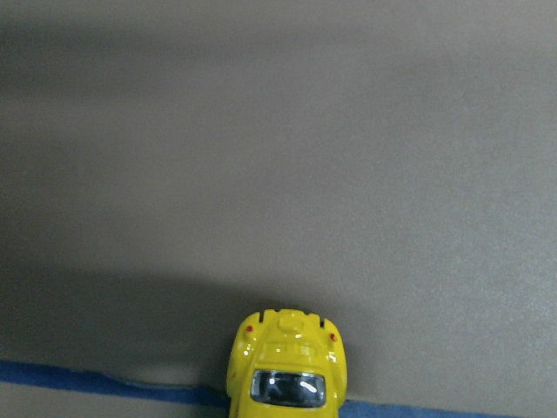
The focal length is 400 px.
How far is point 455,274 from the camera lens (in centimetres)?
17.4

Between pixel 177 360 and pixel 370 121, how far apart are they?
13.3cm

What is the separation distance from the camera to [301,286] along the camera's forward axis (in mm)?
174

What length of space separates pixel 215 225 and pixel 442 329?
10.8 centimetres

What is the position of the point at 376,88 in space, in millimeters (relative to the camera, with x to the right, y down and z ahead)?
(41, -51, 173)

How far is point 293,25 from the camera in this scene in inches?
6.78

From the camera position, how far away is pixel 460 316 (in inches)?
6.88

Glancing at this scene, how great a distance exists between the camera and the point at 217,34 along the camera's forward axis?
0.172 meters

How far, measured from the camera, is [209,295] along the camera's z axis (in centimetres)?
17.5

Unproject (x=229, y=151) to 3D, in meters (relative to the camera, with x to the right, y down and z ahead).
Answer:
(-0.022, -0.024, 0.173)

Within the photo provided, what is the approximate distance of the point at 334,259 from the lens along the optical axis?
0.174 m

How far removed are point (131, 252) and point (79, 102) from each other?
0.225 ft

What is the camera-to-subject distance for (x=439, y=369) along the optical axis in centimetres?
17.5

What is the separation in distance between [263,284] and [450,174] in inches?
3.69

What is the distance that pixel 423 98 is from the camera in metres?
0.173

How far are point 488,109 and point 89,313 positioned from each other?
19.4 centimetres

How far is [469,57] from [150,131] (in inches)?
5.54

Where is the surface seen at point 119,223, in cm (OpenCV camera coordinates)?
(-6.9, 0.7, 17.4)
